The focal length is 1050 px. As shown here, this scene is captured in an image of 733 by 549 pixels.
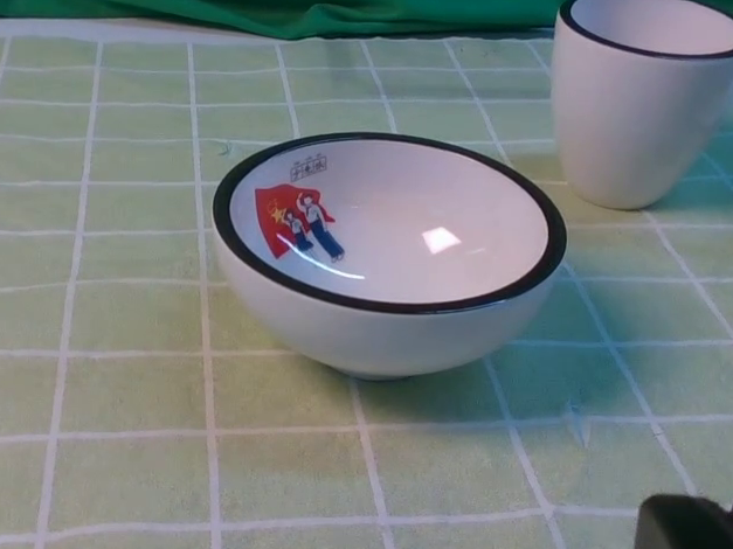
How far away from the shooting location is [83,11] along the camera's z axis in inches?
24.48

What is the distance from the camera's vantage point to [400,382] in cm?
36.1

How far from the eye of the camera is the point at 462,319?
1.008ft

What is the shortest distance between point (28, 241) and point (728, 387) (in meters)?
0.27

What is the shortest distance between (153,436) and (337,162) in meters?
0.13

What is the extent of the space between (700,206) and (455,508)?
231 millimetres

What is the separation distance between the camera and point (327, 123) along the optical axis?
530 millimetres

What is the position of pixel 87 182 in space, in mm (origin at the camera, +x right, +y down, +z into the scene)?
(-123, -41, 462)

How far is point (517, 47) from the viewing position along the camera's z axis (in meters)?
0.63

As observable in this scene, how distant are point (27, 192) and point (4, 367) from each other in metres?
0.12

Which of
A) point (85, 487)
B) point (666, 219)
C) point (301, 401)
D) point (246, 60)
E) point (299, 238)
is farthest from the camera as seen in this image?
point (246, 60)

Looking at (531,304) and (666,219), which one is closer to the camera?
(531,304)

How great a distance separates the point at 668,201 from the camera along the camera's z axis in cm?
48.3

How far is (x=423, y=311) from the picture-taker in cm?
30.3

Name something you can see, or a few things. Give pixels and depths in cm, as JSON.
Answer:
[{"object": "flag bowl", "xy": [387, 252], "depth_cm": 39.4}, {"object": "black-rimmed cup", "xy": [648, 101], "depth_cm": 42.6}]

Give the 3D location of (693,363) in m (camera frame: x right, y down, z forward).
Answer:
(0.117, 0.032, 0.384)

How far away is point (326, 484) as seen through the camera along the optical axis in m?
0.32

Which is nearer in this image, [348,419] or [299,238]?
[348,419]
